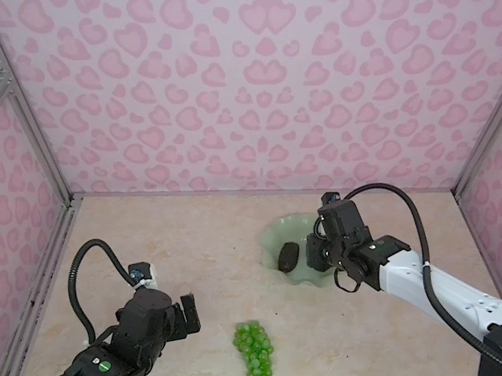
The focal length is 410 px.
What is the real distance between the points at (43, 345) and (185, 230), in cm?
44.6
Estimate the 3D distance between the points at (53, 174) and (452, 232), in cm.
114.0
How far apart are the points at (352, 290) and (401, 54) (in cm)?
57.5
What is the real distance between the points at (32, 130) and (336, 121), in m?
0.791
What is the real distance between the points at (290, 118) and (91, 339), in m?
0.744
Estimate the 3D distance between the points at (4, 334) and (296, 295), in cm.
70.4
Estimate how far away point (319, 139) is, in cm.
113.3
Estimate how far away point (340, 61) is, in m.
0.964
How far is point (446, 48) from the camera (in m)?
0.937
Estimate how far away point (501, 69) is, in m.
0.974
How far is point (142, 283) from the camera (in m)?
0.659
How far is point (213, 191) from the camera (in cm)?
126.6
